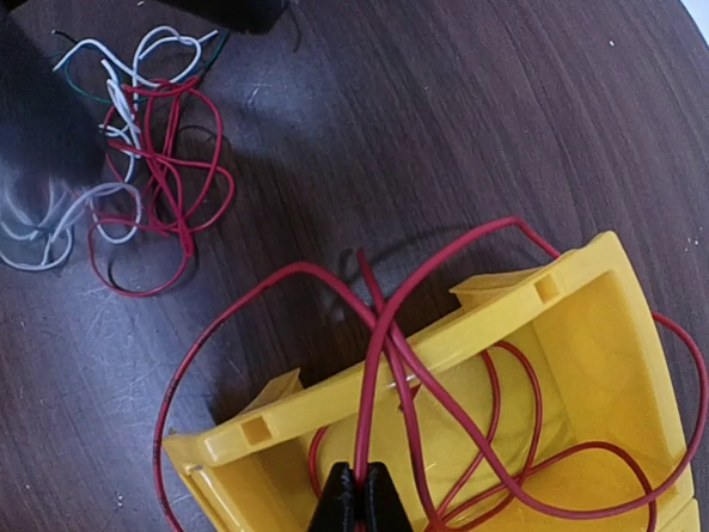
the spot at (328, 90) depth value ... 19.0 cm
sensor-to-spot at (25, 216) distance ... 17.2 cm
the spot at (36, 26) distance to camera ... 18.2 cm
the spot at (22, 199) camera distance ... 17.3 cm
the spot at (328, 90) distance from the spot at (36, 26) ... 21.7 cm
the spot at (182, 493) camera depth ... 16.7 cm
